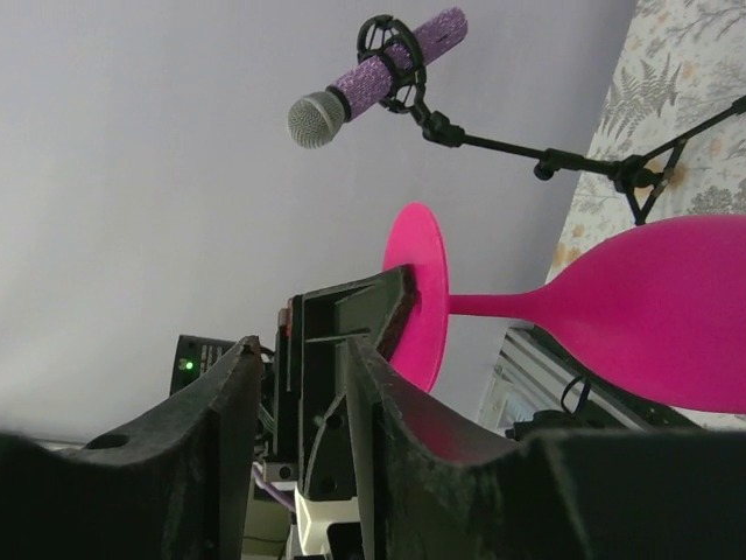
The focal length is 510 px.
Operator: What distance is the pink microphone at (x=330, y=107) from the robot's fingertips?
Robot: 370 mm
